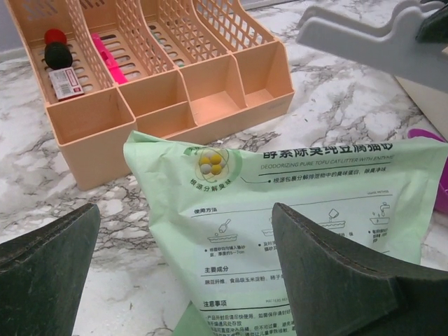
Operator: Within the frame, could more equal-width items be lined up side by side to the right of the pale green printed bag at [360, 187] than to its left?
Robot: no
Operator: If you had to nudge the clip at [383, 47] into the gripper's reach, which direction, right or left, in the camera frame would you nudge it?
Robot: left
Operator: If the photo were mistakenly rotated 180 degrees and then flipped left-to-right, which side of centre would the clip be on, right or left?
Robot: right
